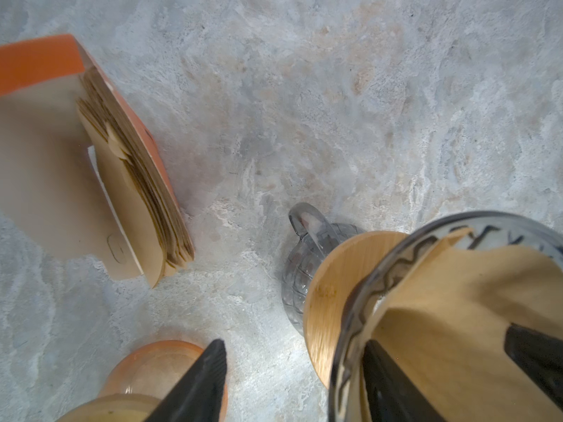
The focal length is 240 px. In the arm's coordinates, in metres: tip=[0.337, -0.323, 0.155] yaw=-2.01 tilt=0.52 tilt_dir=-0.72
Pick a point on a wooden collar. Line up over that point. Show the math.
Wooden collar: at (330, 292)
Spot straight below the gripper: (271, 275)
Error right in the image ≈ 0.026 m
Error up in the image ≈ 0.012 m, after correcting for the viewing angle (in raw pixels, the point is below the landing spot)
Image right, in the arm's axes = (cos(yaw), sin(yaw)) = (cos(-2.01), sin(-2.01)) = (-0.425, -0.905)
Image up, in the arm's axes = (-sin(yaw), cos(yaw)) = (0.905, -0.425)
Move = error right × image right + error up × image up = 0.026 × (-0.425, -0.905) + 0.012 × (0.905, -0.425) = (0.000, -0.029) m
New position = tip + move = (0.337, -0.323) + (0.000, -0.029) = (0.337, -0.352) m
Distance to move = √(0.000² + (-0.029)²) = 0.029 m
Lined up already (within 0.02 m)? 0.029 ≥ 0.02, so no
